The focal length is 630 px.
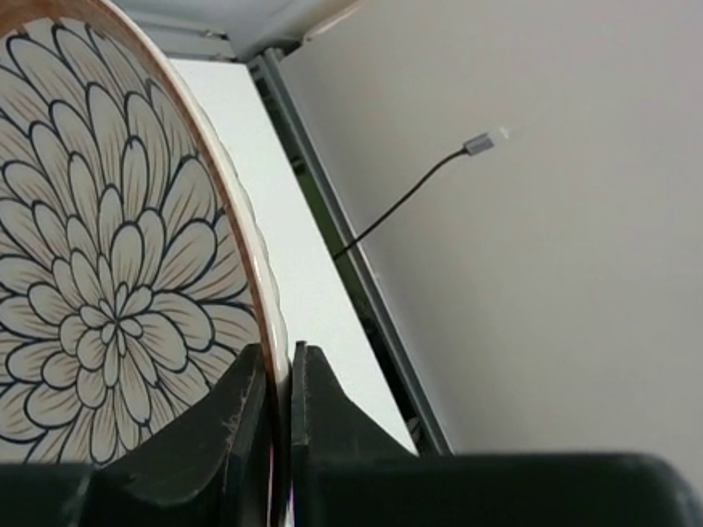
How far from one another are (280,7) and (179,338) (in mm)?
726

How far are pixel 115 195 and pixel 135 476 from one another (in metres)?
0.13

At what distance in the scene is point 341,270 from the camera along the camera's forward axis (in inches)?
37.31

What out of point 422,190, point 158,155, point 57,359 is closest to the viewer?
point 158,155

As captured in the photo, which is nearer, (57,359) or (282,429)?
(282,429)

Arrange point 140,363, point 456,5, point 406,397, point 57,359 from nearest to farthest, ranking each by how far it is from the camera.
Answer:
point 140,363, point 57,359, point 456,5, point 406,397

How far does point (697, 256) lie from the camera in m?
0.76

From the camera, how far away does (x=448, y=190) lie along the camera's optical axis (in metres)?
0.87

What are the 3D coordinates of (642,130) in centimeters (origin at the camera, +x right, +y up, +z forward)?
(33.9, 15.4, 75.8)

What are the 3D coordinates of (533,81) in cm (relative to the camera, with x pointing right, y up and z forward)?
(22.3, 22.5, 79.7)

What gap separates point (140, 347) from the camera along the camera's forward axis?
0.19 m

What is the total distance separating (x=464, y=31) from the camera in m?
0.82

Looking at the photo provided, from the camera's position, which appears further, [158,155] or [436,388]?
[436,388]

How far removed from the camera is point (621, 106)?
761 millimetres

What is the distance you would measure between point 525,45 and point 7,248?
714mm

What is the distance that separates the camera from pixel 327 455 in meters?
0.08

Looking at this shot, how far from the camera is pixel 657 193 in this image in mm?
765

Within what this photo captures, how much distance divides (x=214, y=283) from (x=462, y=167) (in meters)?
0.72

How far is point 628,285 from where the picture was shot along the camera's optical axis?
0.80 meters

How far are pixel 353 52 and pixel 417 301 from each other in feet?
1.19

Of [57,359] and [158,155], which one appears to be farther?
[57,359]

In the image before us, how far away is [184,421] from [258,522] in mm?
23

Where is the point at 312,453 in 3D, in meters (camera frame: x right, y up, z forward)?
(-0.005, -0.025, 0.081)
